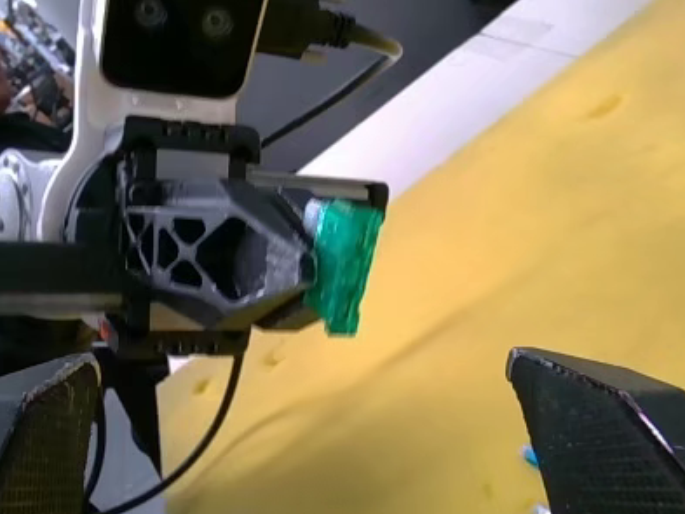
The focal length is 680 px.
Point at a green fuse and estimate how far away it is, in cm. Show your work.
Position in the image: (342, 229)
Opposite edges: (320, 317), (346, 203)
Span in pixels = √((346 - 320)² + (317 - 203)²) = 117 px
True span ≈ 1.9 cm
Distance = focal length · true span / span in pixels = 680 · 1.9 / 117 = 11.0 cm
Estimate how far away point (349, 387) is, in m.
0.36
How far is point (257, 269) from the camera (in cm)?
12.0
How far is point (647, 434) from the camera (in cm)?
7.1
